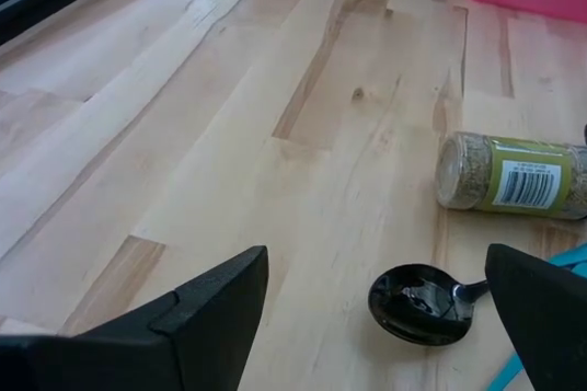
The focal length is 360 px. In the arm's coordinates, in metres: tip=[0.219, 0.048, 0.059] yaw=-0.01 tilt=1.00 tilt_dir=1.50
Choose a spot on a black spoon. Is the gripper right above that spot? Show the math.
Black spoon: at (418, 306)
Spot straight below the gripper: (353, 332)
Gap right in the image ≈ 0.027 m
Gap up in the image ≈ 0.005 m
Image right, in the arm's axes = (cos(yaw), sin(yaw)) = (cos(-0.01), sin(-0.01)) = (1.000, -0.010)
Image up, in the arm's axes = (-sin(yaw), cos(yaw)) = (0.010, 1.000)
Move = gap right × image right + gap up × image up = 0.027 × (1.000, -0.010) + 0.005 × (0.010, 1.000) = (0.027, 0.005) m
New position = tip + move = (0.219, 0.048) + (0.027, 0.005) = (0.246, 0.053) m
Length of the move = √(0.027² + 0.005²) = 0.027 m
Lined up (within 0.02 m)? 0.027 ≥ 0.02, so no
